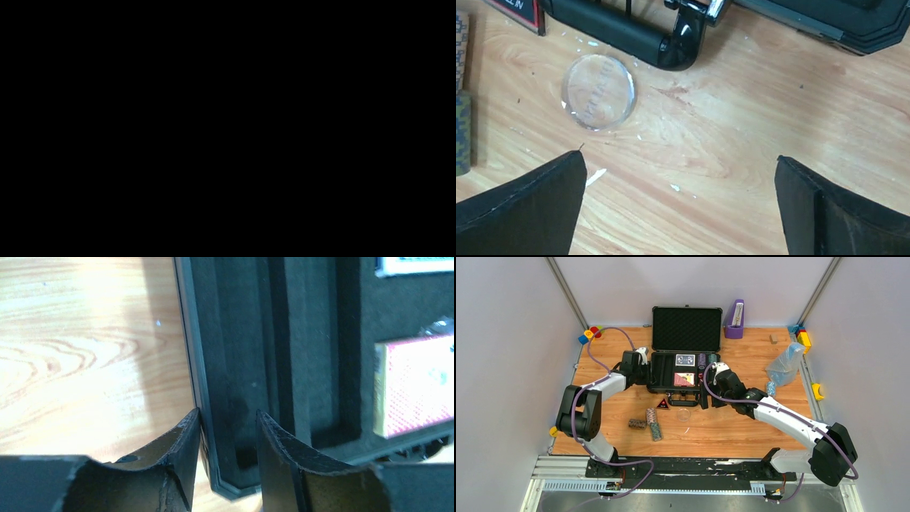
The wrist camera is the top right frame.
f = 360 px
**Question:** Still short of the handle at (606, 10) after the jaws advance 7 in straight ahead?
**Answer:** No.

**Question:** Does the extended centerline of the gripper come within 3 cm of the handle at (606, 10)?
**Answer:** No.

